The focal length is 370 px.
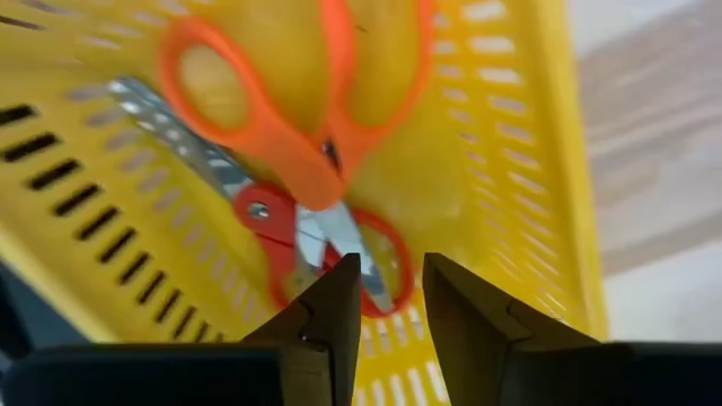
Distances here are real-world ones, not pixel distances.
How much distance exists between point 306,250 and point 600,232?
0.124 m

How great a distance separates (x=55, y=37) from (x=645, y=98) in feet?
0.584

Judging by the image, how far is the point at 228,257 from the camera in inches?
5.25

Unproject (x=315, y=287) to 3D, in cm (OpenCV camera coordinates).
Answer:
(-1.0, 1.7, 8.0)

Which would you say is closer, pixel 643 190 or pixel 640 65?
pixel 640 65

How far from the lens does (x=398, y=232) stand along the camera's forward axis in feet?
0.462

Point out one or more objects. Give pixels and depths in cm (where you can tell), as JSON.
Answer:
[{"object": "small yellow basket", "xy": [531, 170], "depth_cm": 8.9}, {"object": "red handle ring", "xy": [389, 256]}, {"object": "orange-handled scissors", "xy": [284, 144], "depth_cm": 11.3}, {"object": "red-handled scissors", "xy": [276, 243], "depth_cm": 13.3}]

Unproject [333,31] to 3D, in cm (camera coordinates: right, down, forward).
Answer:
(-0.9, -5.2, 10.7)

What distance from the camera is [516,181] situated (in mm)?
100

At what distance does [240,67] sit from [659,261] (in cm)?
19.3

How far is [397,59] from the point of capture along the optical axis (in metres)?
0.114

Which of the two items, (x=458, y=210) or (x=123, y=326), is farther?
(x=458, y=210)

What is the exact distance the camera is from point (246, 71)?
108 mm

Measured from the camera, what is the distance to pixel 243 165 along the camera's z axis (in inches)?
4.83

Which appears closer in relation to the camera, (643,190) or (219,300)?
(219,300)

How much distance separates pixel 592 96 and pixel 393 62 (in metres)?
0.074

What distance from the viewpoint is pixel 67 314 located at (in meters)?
0.079

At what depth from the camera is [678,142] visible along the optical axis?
0.140 m
